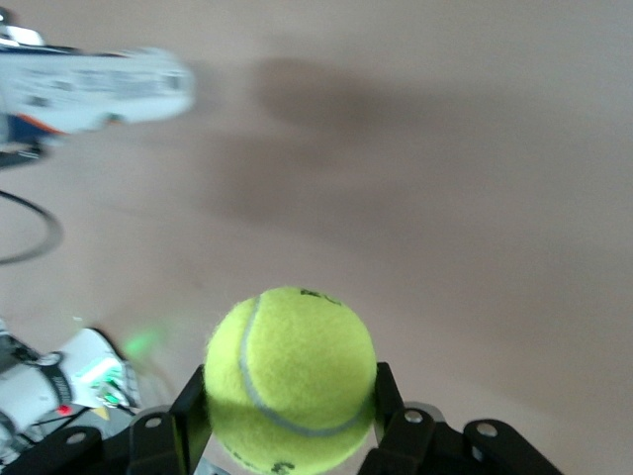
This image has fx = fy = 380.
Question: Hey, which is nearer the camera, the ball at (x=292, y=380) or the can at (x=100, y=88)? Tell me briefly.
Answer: The ball, I think.

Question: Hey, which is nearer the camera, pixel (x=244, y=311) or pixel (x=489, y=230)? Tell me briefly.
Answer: Pixel (x=244, y=311), I think.

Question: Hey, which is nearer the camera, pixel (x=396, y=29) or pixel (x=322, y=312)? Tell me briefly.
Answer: Pixel (x=322, y=312), I think.

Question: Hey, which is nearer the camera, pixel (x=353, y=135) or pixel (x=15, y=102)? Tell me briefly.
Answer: Pixel (x=15, y=102), I think.

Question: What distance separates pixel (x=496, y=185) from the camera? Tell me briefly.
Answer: Looks like 15 inches.

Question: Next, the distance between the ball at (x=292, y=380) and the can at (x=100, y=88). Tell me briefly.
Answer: About 12 inches apart.

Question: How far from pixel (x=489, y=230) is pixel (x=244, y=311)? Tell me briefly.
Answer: The distance is about 13 inches.

